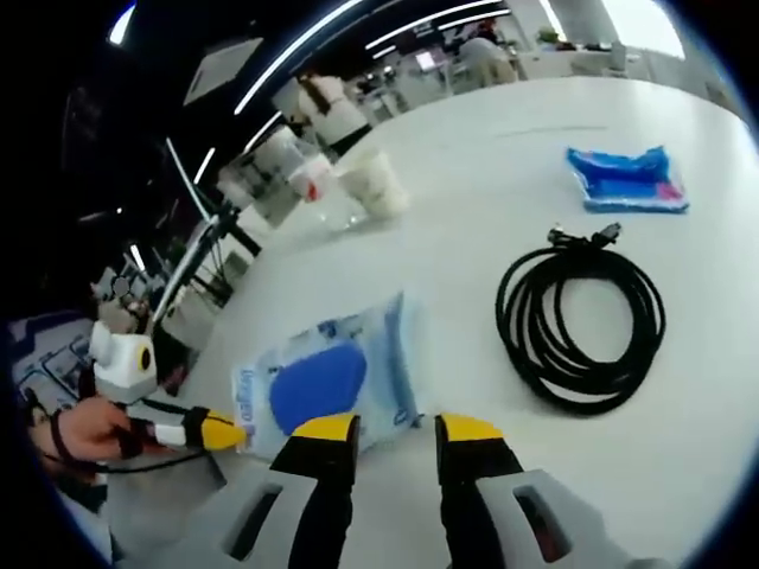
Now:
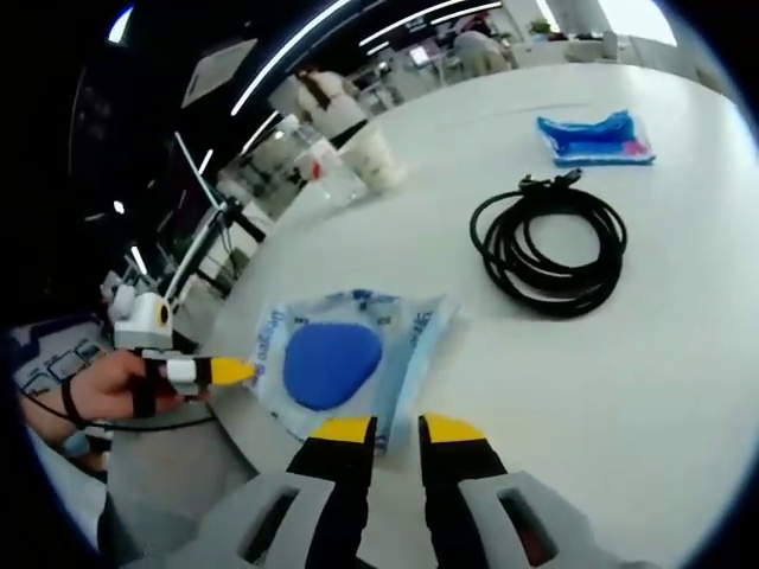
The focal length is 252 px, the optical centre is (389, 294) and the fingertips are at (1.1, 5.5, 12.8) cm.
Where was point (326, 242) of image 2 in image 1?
[321, 270]
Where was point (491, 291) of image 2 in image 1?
[512, 377]
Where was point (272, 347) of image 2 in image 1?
[255, 405]
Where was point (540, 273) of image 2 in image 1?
[568, 365]
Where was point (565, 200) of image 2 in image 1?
[599, 264]
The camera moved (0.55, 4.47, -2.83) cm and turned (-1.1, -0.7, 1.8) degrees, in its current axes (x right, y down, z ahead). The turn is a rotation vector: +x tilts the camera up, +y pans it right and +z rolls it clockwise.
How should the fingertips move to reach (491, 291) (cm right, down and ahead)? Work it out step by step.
Same point in image 1: (512, 377)
Lens distortion: too large to triangulate
Estimated depth ≈ 15.7 cm
Right of the camera ≈ 6.7 cm
Down from the camera ≈ -0.3 cm
Offset = (right, down, depth) - fingertips = (6.7, -0.3, 15.7) - (1.1, 5.5, 12.8) = (5.6, -5.8, 2.9) cm
Between the fingers? no
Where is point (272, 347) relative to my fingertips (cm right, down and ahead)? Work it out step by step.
Same point in image 1: (255, 405)
Lens distortion: too large to triangulate
Estimated depth ≈ 23.4 cm
Right of the camera ≈ -12.1 cm
Down from the camera ≈ 5.5 cm
Offset = (right, down, depth) - fingertips = (-12.1, 5.5, 23.4) - (1.1, 5.5, 12.8) = (-13.2, 0.0, 10.6) cm
Between the fingers? no
